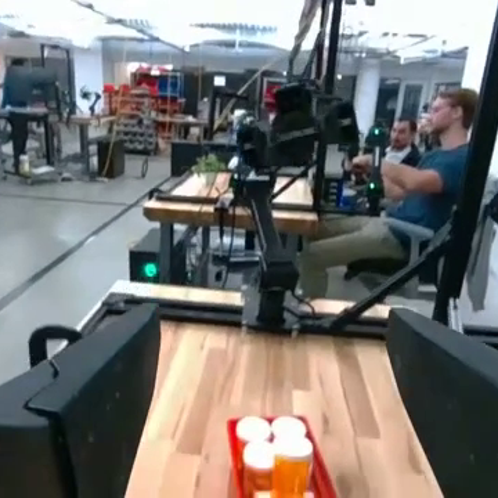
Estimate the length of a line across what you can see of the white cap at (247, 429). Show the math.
Actual span ~ 4.6 cm
Endpoints: (235, 429), (270, 429)
Span in the image = 270 - 235 = 35 px
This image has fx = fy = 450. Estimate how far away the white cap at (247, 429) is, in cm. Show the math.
Distance from the camera = focal length * actual span / span in the image = 450 * 4.6 / 35 = 59.1 cm
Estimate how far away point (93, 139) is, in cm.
576.2
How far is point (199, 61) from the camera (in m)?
5.359
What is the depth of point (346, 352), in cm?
91.6
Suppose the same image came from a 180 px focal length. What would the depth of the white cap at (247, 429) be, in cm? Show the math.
Distance from the camera = focal length * actual span / span in the image = 180 * 4.6 / 35 = 23.7 cm
